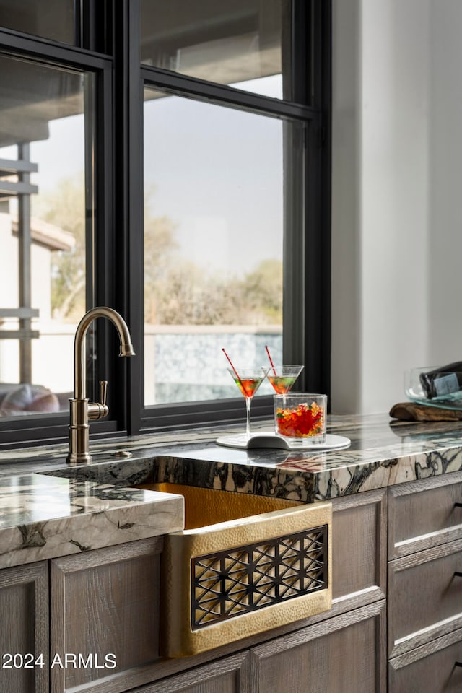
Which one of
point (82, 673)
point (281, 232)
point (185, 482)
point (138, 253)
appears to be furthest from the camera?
point (281, 232)

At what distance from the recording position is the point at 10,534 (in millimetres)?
1165

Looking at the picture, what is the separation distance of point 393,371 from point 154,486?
1.27 metres

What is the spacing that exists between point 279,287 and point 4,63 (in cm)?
117

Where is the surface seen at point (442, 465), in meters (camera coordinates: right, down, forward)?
(0.50, 0.28, 1.99)

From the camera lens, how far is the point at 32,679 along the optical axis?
121 centimetres

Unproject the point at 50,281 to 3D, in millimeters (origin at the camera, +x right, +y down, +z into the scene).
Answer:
(-464, -168, 2148)

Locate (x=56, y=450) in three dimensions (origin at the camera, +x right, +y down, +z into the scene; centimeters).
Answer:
(-41, 25, 198)

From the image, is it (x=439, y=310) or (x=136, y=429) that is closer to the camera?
(x=136, y=429)

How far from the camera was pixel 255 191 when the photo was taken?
2.72 meters

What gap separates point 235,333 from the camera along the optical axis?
8.87ft

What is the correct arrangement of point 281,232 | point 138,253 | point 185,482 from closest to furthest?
point 185,482 → point 138,253 → point 281,232

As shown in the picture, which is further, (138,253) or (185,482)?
(138,253)

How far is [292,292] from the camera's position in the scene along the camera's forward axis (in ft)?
9.34

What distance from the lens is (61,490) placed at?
147 cm

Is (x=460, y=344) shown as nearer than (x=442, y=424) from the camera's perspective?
No

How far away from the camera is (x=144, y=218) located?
7.89 feet

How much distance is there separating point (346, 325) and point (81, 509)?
1.67 meters

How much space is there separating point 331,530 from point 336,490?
0.27ft

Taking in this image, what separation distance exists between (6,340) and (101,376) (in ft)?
0.93

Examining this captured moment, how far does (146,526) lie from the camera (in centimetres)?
135

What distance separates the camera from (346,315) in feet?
9.27

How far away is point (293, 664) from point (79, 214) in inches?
49.0
